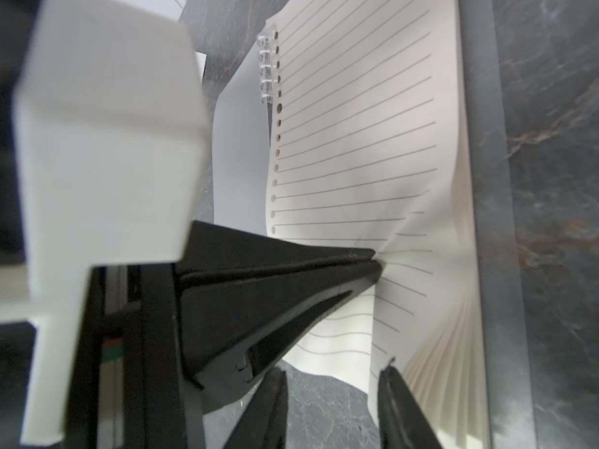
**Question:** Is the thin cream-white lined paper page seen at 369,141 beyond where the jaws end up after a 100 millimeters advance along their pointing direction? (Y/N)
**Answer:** N

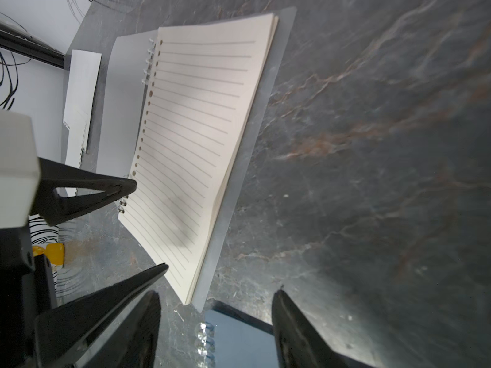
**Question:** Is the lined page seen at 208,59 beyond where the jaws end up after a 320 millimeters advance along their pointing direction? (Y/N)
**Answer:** N

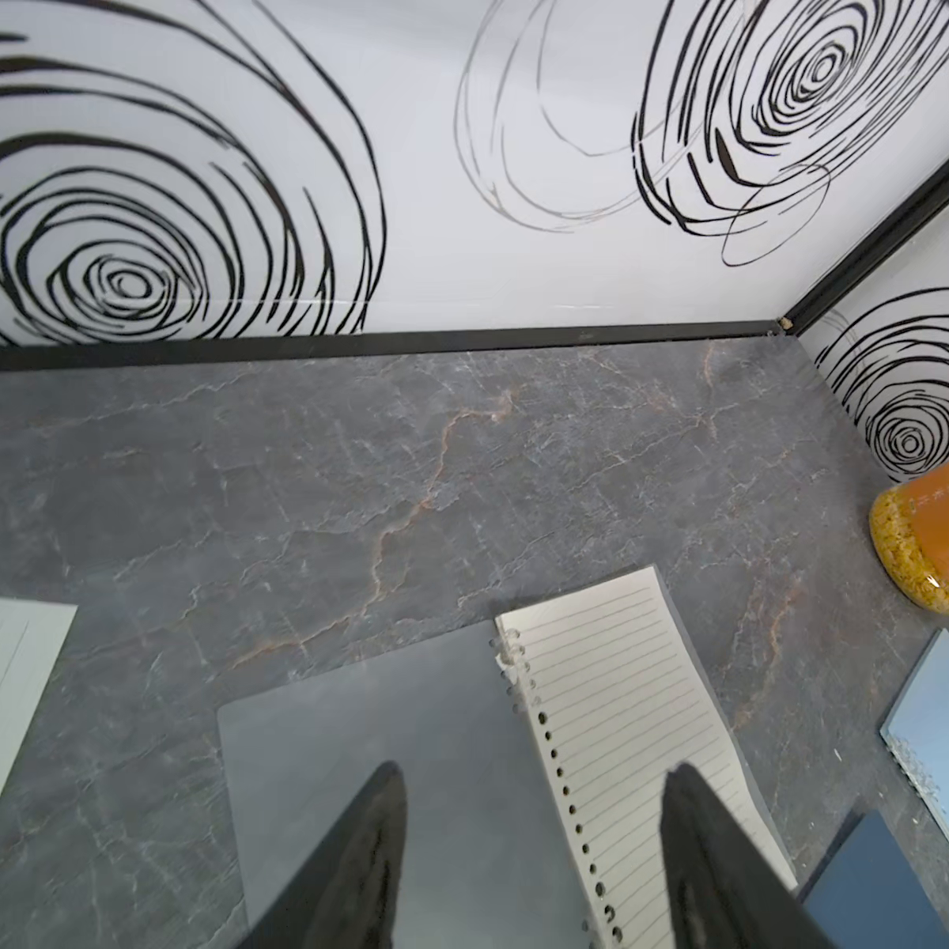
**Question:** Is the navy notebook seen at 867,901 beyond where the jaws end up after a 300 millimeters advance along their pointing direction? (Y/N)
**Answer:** N

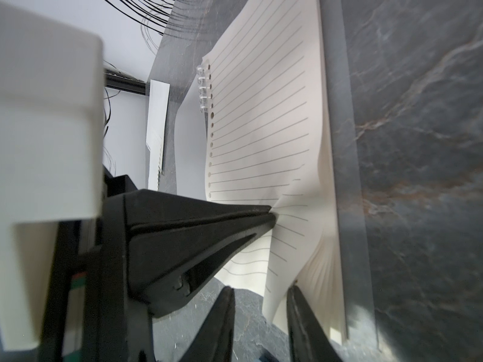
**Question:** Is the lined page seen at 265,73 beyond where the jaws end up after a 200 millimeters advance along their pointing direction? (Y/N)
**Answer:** N

